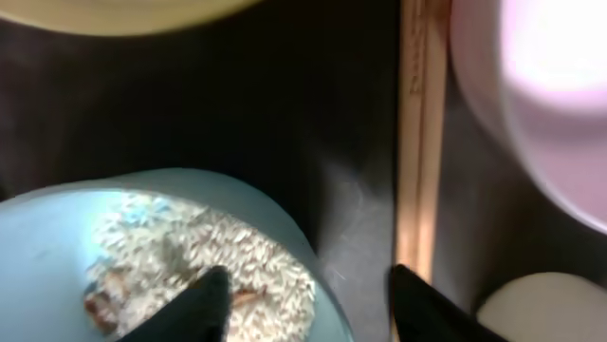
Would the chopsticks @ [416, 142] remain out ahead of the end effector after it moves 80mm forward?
No

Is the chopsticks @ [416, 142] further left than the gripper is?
No

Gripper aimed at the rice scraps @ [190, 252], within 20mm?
No

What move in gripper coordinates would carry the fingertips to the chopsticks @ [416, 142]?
It's 42mm to the right, 32mm up and 37mm forward in the gripper's frame.

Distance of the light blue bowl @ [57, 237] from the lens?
104mm or so.

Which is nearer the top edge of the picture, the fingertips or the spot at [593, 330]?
The fingertips are nearer the top of the picture than the spot at [593, 330].

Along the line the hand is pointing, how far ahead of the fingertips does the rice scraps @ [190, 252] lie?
Roughly 25mm ahead of the tips.

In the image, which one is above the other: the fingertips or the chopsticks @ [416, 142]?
In the image, the chopsticks @ [416, 142] is above the fingertips.

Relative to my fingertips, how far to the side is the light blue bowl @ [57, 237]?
Best guess: 84mm to the left.

